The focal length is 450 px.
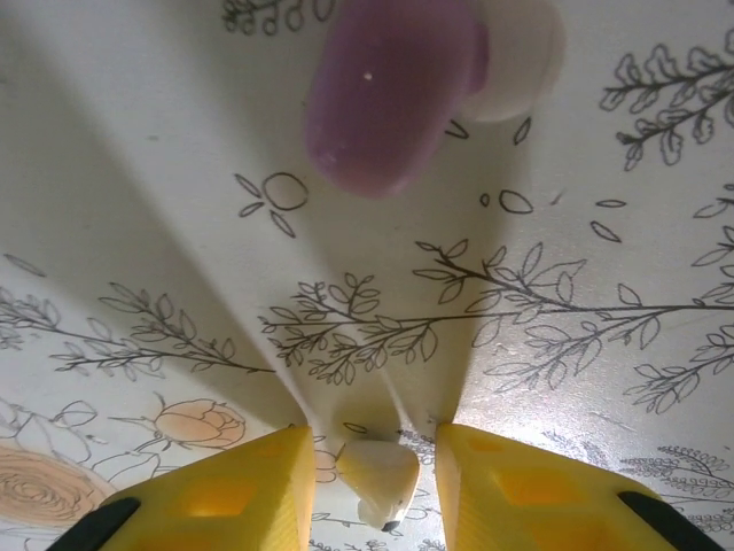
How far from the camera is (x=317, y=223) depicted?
0.206 feet

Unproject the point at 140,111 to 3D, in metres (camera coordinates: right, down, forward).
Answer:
(-0.028, -0.020, 0.054)

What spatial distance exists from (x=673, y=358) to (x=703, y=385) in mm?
10

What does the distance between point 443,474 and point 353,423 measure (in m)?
0.020

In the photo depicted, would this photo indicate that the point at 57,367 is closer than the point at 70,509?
Yes

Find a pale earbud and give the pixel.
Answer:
(379,476)

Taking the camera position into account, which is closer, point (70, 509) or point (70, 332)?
point (70, 332)

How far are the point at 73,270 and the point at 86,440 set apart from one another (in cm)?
4.8

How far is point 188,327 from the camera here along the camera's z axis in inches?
2.96

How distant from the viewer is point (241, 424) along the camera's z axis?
0.298 ft

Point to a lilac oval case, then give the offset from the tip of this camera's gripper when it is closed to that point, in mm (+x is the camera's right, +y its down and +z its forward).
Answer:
(390, 92), offset (1, -55, -45)

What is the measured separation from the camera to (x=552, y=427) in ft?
0.292

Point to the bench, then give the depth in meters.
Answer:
(138, 172), 0.059 meters

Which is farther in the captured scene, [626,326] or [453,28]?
[626,326]

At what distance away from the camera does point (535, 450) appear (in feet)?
0.250

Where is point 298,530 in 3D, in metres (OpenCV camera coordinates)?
(-0.012, 0.044, 0.077)

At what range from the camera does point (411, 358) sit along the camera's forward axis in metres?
0.078

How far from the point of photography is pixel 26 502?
11.4 centimetres

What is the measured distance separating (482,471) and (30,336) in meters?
0.080

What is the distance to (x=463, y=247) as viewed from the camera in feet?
0.211
